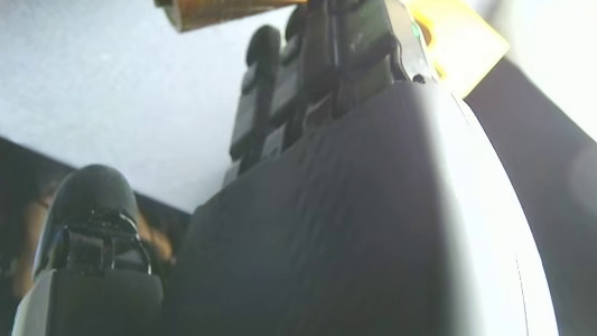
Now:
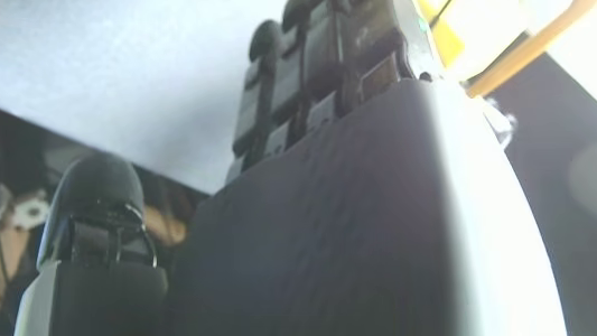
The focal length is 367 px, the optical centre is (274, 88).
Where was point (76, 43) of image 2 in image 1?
[75, 75]
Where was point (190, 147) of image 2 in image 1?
[184, 174]
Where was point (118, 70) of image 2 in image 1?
[114, 100]
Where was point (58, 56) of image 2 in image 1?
[58, 88]
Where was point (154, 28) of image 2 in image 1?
[148, 61]
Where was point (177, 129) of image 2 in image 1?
[171, 156]
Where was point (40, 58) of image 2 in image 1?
[41, 90]
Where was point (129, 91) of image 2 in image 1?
[124, 120]
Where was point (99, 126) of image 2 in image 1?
[94, 153]
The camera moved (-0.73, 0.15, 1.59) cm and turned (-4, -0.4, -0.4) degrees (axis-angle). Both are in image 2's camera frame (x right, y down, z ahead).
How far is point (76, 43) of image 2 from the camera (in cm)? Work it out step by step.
Match in image 1: (75, 75)
Lens distortion: small
Corrected for the turn = (75, 75) rotated by (4, 0.4, 0.4) degrees = (77, 48)
Parallax in y = 48 − 43 = 5 px, too small to triangulate
Estimated depth ≈ 23.5 cm
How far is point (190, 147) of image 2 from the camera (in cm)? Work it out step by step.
Match in image 1: (184, 174)
Lens distortion: small
Corrected for the turn = (184, 174) rotated by (4, 0.4, 0.4) degrees = (187, 147)
Parallax in x = 187 − 190 = -3 px, too small to triangulate
Estimated depth ≈ 40.2 cm
